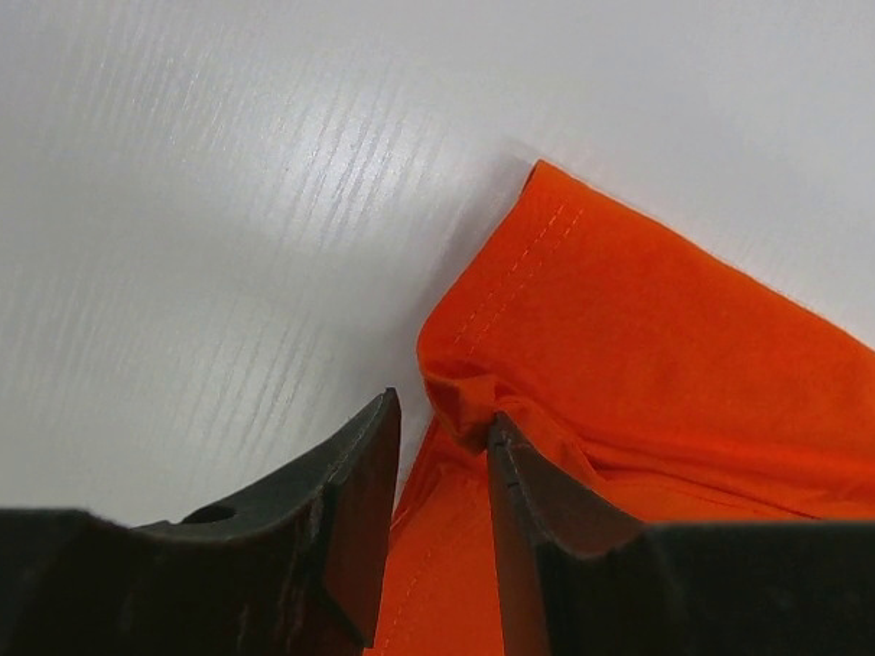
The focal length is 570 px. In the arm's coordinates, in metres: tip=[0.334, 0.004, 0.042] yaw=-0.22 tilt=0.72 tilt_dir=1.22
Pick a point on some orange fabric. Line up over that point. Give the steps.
Orange fabric: pixel (699, 398)
Spot straight below the gripper: (428, 407)
Gap right in the picture ~ 0.084 m
Gap up in the picture ~ 0.001 m
Picture right, in the arm's axes = (cos(yaw), sin(yaw)) = (cos(-0.22), sin(-0.22)) = (0.976, -0.218)
Picture up, in the arm's axes = (-sin(yaw), cos(yaw)) = (0.218, 0.976)
Move = gap right * picture right + gap up * picture up = 0.084 * (0.976, -0.218) + 0.001 * (0.218, 0.976) = (0.082, -0.017) m
Target = tip + move = (0.334, 0.004) + (0.082, -0.017) = (0.416, -0.013) m
Distance to move = sqrt(0.082**2 + (-0.017)**2) = 0.084 m
Lined up before the move (within 0.02 m)? 0.084 >= 0.02, so no
